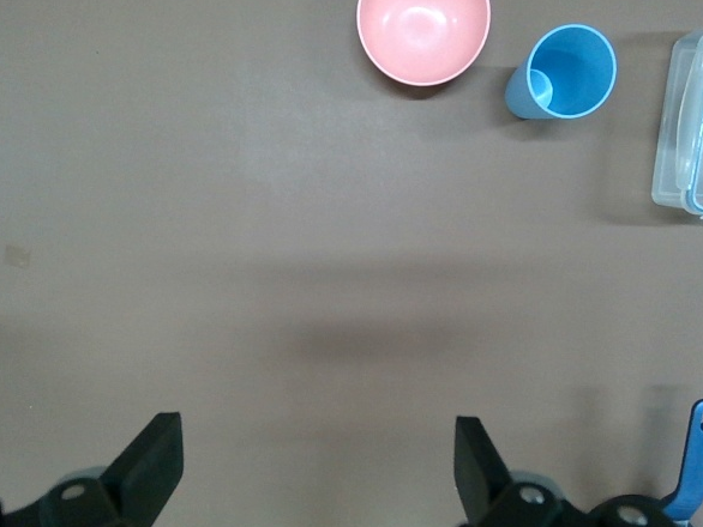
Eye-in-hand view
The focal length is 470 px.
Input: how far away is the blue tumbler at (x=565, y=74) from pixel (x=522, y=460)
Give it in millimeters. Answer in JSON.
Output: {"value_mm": 475}
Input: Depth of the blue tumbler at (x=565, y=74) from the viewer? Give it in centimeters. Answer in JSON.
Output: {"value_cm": 49.4}
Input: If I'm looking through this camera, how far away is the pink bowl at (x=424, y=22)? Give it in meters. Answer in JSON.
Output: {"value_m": 0.504}
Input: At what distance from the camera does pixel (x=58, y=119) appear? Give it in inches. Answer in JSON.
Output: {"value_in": 20.9}
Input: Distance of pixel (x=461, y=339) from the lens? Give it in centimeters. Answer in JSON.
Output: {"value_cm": 57.7}
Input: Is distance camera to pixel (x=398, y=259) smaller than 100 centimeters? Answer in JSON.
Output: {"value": true}
